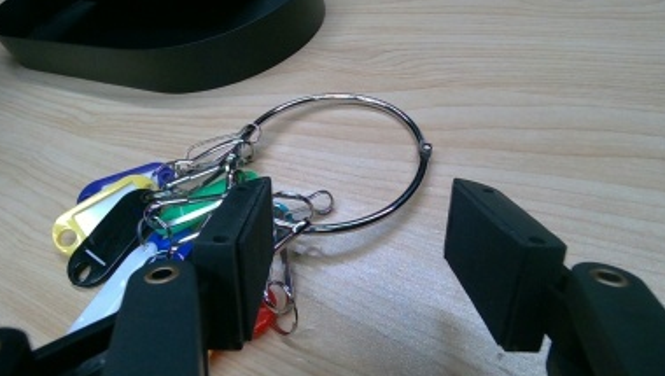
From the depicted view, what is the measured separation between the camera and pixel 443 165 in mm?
159

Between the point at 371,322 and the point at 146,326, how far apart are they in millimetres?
80

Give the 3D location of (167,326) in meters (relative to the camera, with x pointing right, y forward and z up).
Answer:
(-0.025, 0.056, -0.021)

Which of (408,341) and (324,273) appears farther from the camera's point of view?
(324,273)

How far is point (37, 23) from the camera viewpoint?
0.35m

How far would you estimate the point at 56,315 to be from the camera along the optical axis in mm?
144

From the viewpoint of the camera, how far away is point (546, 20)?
0.704 ft

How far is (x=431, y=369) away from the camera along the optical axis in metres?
0.11

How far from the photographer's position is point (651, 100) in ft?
0.53

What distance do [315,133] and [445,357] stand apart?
4.51 inches

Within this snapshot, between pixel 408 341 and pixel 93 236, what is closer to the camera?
pixel 408 341

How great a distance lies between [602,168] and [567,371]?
0.11 metres

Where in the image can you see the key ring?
[345, 160]

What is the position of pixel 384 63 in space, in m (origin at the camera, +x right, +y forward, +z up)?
(0.029, 0.214, 0.070)

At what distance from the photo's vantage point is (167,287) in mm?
65

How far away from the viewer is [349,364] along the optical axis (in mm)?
114

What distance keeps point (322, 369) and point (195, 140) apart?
13.6cm
